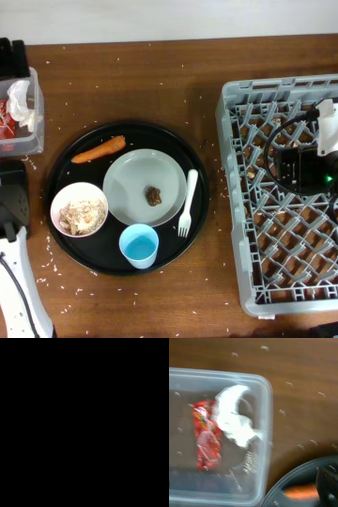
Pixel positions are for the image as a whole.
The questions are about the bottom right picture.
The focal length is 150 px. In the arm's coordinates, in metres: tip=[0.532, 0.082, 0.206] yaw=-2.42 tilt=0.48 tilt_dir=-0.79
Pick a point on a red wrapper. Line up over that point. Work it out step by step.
Red wrapper: pixel (206, 438)
Going straight down, the gripper lands at: (245, 442)
Offset right in the image ≈ -0.078 m
Offset up in the image ≈ 0.006 m
Image right, in the arm's axes = (cos(yaw), sin(yaw)) = (cos(-2.42), sin(-2.42)) = (-0.751, -0.661)
Image up, in the arm's axes = (-sin(yaw), cos(yaw)) = (0.661, -0.751)
Move = offset right * image right + offset up * image up = -0.078 * (-0.751, -0.661) + 0.006 * (0.661, -0.751) = (0.063, 0.047) m
Goal = tip + move = (0.532, 0.082) + (0.063, 0.047) = (0.595, 0.129) m
Distance to move = sqrt(0.063^2 + 0.047^2) = 0.079 m
Lined up before moving (within 0.02 m)? 0.079 >= 0.02, so no
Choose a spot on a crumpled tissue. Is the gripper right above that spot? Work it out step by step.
Crumpled tissue: pixel (234, 418)
Going straight down, the gripper lands at: (245, 442)
Offset right in the image ≈ -0.022 m
Offset up in the image ≈ 0.047 m
Image right, in the arm's axes = (cos(yaw), sin(yaw)) = (cos(-2.42), sin(-2.42)) = (-0.751, -0.661)
Image up, in the arm's axes = (-sin(yaw), cos(yaw)) = (0.661, -0.751)
Move = offset right * image right + offset up * image up = -0.022 * (-0.751, -0.661) + 0.047 * (0.661, -0.751) = (0.048, -0.021) m
Goal = tip + move = (0.532, 0.082) + (0.048, -0.021) = (0.580, 0.061) m
Distance to move = sqrt(0.048^2 + (-0.021)^2) = 0.052 m
Lined up (within 0.02 m)? 0.052 >= 0.02, so no
